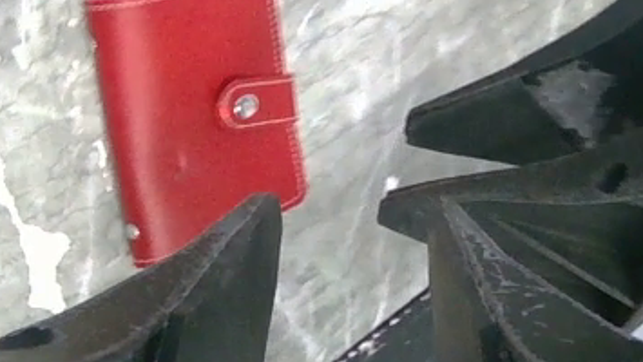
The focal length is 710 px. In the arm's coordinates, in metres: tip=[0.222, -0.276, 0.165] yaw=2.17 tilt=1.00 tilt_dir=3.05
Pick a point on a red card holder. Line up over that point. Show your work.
Red card holder: at (198, 100)
Spot straight below the gripper: (87, 125)
Gap right in the image ≈ 0.037 m
Gap up in the image ≈ 0.008 m
Image right, in the arm's axes = (cos(yaw), sin(yaw)) = (cos(2.17), sin(2.17)) = (-0.564, 0.826)
Image up, in the arm's axes = (-sin(yaw), cos(yaw)) = (-0.826, -0.564)
Move = gap right · image right + gap up · image up = 0.037 · (-0.564, 0.826) + 0.008 · (-0.826, -0.564) = (-0.027, 0.026) m
New position = tip + move = (0.222, -0.276) + (-0.027, 0.026) = (0.195, -0.250) m
Length of the move = √((-0.027)² + 0.026²) = 0.037 m
Already lined up (within 0.02 m)? 0.037 ≥ 0.02, so no
